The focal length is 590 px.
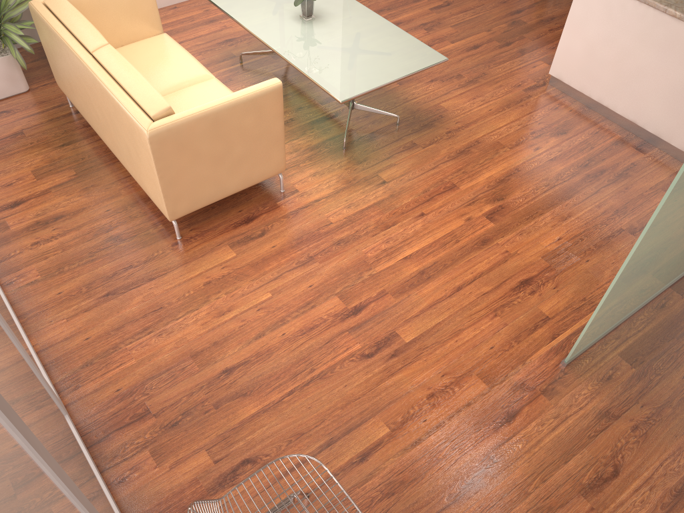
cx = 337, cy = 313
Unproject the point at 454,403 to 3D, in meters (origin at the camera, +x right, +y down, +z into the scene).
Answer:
(0.60, 0.46, 3.05)

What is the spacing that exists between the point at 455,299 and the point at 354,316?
613 millimetres

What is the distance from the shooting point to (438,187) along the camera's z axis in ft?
13.4

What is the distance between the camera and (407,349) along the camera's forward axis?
324cm

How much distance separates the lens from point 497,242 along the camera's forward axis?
3.78 metres

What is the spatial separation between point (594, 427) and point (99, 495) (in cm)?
233

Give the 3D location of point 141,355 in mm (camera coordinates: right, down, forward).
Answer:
(-1052, 225, 3168)

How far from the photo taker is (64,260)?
3.57 meters

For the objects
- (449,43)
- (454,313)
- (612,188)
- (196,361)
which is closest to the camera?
(196,361)

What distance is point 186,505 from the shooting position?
2.68 meters

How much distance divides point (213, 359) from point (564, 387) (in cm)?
187

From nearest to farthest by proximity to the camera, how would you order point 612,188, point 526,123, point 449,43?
1. point 612,188
2. point 526,123
3. point 449,43

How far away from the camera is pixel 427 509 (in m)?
2.70

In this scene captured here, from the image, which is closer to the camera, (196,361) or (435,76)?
(196,361)

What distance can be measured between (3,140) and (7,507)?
4287 mm

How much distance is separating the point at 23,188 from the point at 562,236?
141 inches

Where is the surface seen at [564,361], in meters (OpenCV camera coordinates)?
(1.23, 0.26, 3.20)

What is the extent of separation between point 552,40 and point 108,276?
14.7ft

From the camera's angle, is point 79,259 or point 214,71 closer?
point 79,259

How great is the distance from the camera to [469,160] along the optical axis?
14.1ft

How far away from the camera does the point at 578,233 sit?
3852 millimetres

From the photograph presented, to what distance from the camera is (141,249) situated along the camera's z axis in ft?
12.0

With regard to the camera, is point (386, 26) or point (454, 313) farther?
point (386, 26)
